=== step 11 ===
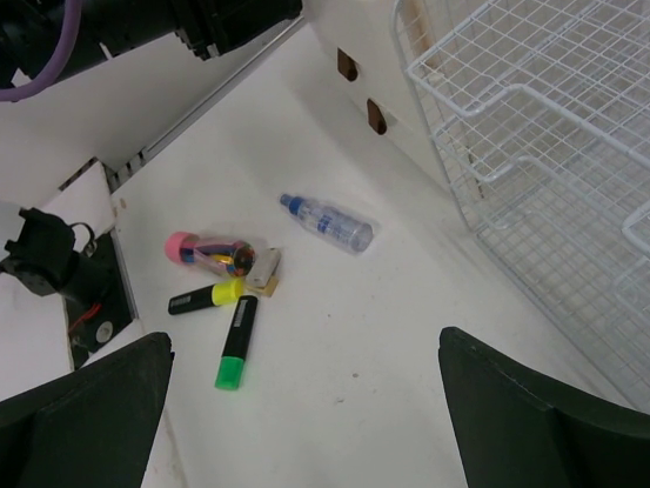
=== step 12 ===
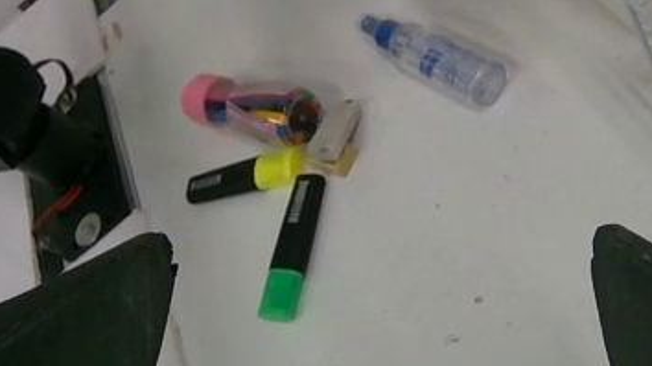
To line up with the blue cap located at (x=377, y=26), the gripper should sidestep left.
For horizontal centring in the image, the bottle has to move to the left.
